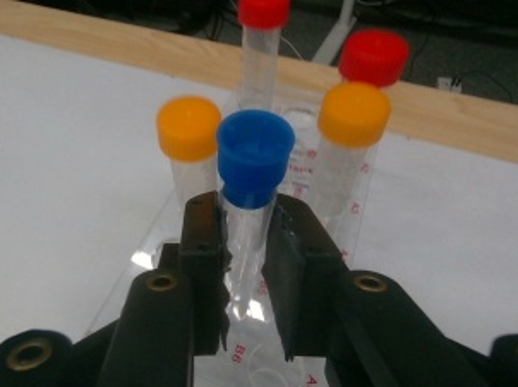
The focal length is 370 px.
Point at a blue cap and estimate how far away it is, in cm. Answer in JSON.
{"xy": [256, 139], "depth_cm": 7.3}
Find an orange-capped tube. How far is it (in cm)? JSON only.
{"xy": [187, 115], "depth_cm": 11.7}
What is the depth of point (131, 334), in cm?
5.8
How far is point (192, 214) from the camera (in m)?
0.090
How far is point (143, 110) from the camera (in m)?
0.311
